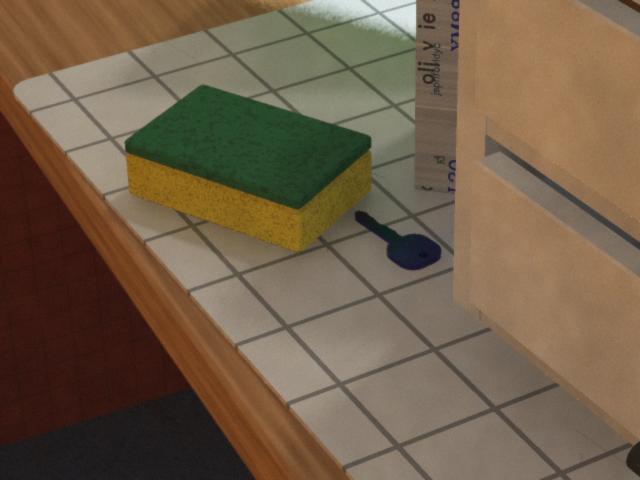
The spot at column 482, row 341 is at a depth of 71.3 cm.
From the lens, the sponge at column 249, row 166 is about 76.7 cm away.
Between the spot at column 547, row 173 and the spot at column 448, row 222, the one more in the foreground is the spot at column 547, row 173.
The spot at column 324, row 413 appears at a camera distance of 68.0 cm.
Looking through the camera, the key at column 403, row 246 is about 76.1 cm away.
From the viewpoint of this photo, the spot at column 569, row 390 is 68.6 cm away.
